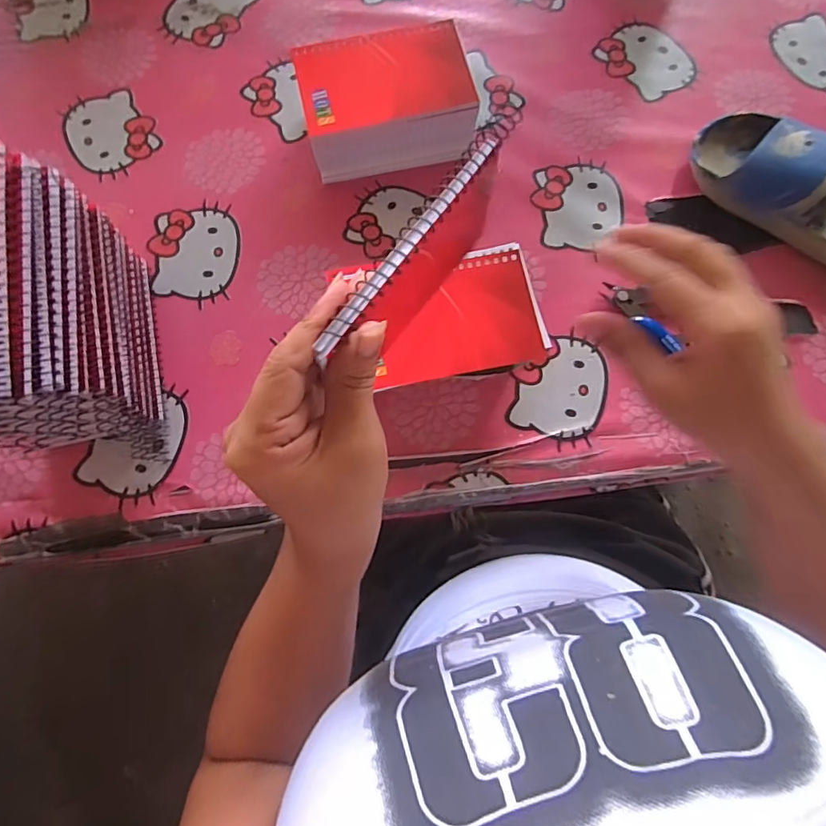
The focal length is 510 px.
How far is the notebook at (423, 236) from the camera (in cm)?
25.0
